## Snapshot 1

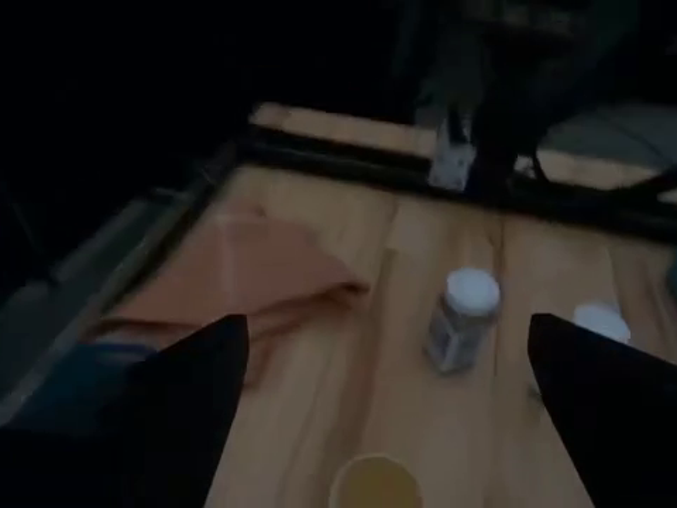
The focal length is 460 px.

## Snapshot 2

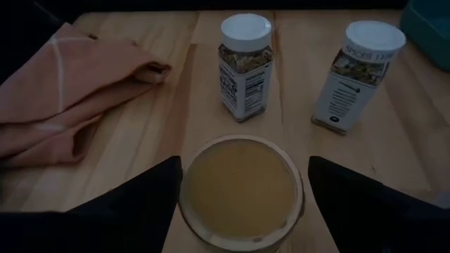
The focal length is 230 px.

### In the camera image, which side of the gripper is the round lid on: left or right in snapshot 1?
right

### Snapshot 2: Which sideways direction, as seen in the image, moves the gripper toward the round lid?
right

